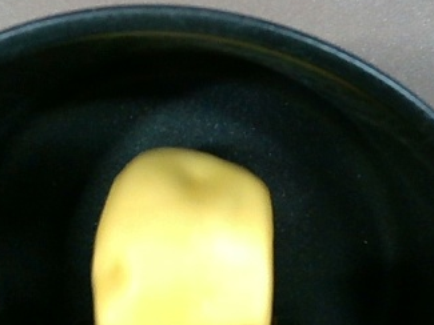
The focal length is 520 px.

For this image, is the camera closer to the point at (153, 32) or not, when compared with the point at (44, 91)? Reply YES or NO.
YES
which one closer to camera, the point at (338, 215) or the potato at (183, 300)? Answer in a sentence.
Of the point at (338, 215) and the potato at (183, 300), nearest the camera position is the potato at (183, 300).
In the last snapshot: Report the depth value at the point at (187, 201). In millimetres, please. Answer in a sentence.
Along the camera's viewing axis, the point at (187, 201) is 137 mm out.
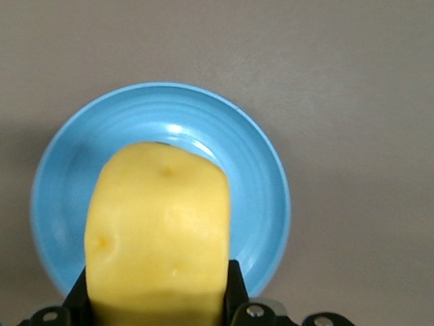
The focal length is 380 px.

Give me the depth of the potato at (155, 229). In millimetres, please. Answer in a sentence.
The potato at (155, 229) has a depth from the camera of 126 mm.
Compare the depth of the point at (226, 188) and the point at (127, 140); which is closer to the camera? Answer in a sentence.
For the point at (226, 188) versus the point at (127, 140), closer to the camera is the point at (226, 188).
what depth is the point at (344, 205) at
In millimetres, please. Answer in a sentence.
The z-distance from the camera to the point at (344, 205) is 324 mm.
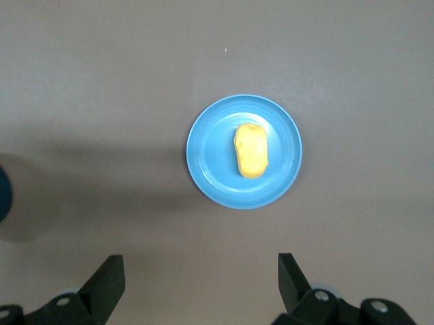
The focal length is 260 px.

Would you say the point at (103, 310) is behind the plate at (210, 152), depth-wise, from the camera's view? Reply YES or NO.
NO
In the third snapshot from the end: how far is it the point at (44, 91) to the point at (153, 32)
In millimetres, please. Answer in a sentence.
The point at (153, 32) lies at a distance from the point at (44, 91) of about 78 mm.
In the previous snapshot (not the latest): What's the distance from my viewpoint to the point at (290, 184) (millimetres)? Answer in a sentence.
The camera sees the point at (290, 184) at a depth of 318 mm.
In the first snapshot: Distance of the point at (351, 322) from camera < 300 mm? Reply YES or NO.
YES
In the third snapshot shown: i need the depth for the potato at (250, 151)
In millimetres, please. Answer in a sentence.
The range from the camera to the potato at (250, 151) is 419 mm.
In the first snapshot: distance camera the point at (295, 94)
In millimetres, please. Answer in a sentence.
Measured from the camera, the point at (295, 94) is 174 mm away.
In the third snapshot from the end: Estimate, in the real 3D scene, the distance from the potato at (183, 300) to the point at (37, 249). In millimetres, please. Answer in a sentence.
The vector from the potato at (183, 300) to the point at (37, 249) has a length of 80 mm.
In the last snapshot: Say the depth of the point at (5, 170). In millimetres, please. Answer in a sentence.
The camera depth at the point at (5, 170) is 491 mm.
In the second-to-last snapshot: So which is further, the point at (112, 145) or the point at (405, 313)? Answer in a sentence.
When the point at (112, 145) and the point at (405, 313) are compared by camera distance, the farther is the point at (405, 313).
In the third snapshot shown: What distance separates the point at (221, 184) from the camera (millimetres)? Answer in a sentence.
Looking through the camera, the point at (221, 184) is about 471 mm away.
